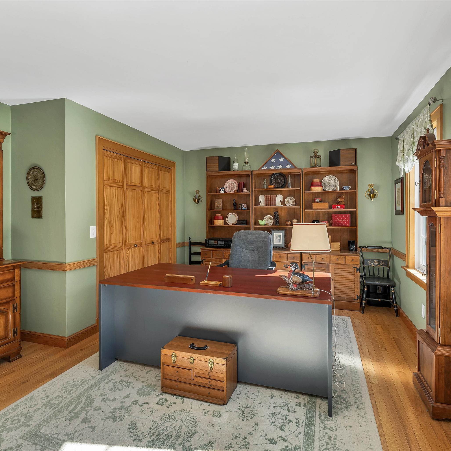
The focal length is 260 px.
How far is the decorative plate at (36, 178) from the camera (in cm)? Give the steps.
Opposite edges: (35, 166), (35, 191)
Actual span: about 25.6 cm
Apparent span = 191 - 166 = 25 px
Distance from the camera = focal length * actual span / apparent span = 260 * 25.6 / 25 = 266.2 cm
